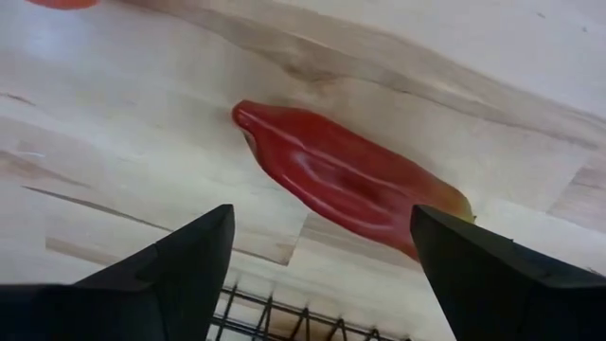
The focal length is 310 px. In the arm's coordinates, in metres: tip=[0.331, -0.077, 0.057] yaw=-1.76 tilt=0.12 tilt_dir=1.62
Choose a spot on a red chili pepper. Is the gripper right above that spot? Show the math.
Red chili pepper: at (356, 183)
Where the gripper would land: (332, 179)
Offset right in the picture ≈ 0.012 m
Offset up in the picture ≈ -0.002 m
Picture right, in the arm's axes = (cos(yaw), sin(yaw)) = (cos(-1.76), sin(-1.76)) = (-0.188, -0.982)
Picture up, in the arm's axes = (-sin(yaw), cos(yaw)) = (0.982, -0.188)
Move = offset right × picture right + offset up × picture up = 0.012 × (-0.188, -0.982) + (-0.002) × (0.982, -0.188) = (-0.004, -0.011) m
Goal = tip + move = (0.331, -0.077) + (-0.004, -0.011) = (0.327, -0.088) m
Length of the move = √((-0.004)² + (-0.011)²) = 0.012 m
Lined up (within 0.02 m)? 0.012 < 0.02, so yes
